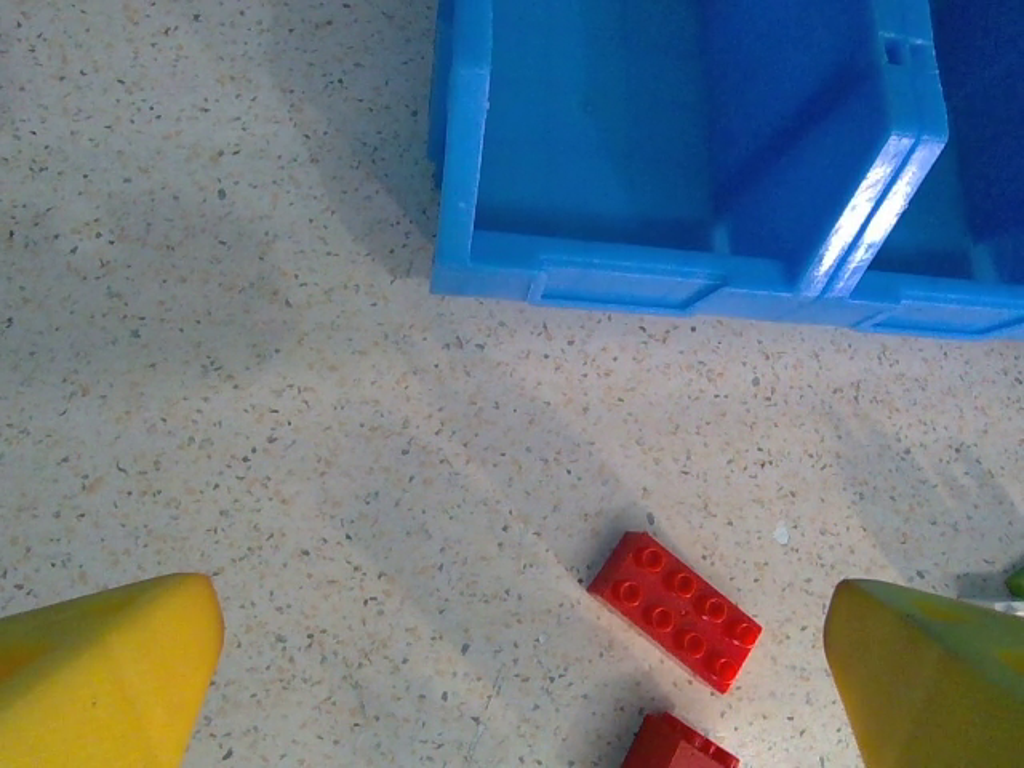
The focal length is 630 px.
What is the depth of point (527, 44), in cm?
31.0
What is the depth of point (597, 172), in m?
0.302
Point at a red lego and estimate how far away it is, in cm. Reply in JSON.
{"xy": [645, 583], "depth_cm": 24.5}
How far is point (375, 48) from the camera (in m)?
0.298
